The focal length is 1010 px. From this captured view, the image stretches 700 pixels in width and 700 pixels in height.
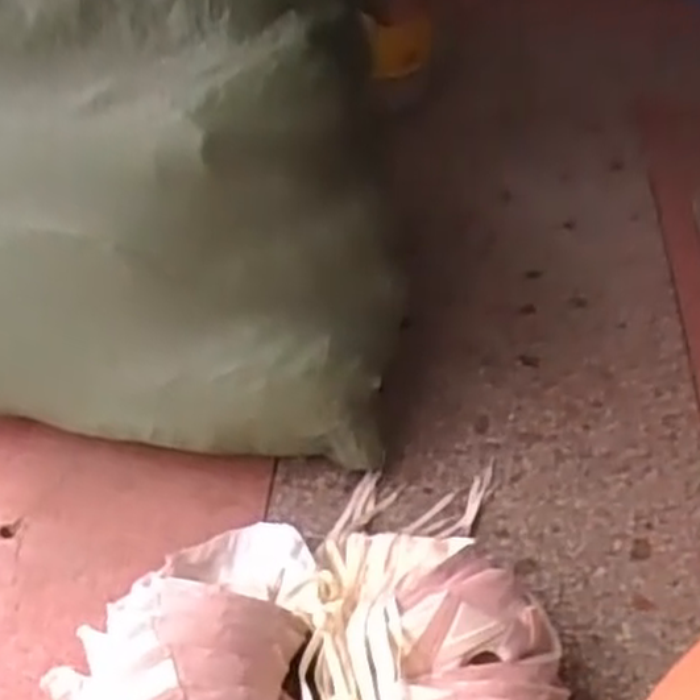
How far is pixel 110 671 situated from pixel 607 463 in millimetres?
678

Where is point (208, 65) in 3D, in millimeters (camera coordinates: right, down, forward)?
(-136, -274, 1038)

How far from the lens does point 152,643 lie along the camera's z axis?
2.726ft

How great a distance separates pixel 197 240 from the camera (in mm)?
1058

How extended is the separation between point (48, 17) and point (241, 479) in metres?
0.520

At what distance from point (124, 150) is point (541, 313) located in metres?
0.686

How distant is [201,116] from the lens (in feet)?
3.426

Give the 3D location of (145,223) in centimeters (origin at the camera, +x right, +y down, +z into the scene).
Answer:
(-20.3, -12.3, 104.7)

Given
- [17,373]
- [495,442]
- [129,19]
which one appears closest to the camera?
[129,19]

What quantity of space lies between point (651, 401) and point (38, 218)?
0.798m

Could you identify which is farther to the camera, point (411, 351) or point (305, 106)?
point (411, 351)

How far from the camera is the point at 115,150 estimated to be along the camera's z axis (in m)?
1.029

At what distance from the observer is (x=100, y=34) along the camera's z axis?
3.338ft

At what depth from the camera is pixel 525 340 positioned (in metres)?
1.430

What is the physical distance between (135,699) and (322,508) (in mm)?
416

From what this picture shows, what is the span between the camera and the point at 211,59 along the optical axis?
1.039m

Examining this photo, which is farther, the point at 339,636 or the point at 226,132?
the point at 226,132

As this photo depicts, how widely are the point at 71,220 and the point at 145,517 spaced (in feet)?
1.115

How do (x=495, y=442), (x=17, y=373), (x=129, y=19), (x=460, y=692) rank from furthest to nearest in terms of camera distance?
(x=495, y=442)
(x=17, y=373)
(x=129, y=19)
(x=460, y=692)

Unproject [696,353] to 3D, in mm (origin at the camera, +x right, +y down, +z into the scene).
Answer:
(492, 6, 1428)

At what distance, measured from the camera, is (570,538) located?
1.152 m

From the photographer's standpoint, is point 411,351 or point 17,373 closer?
point 17,373

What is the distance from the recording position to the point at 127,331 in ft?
3.580
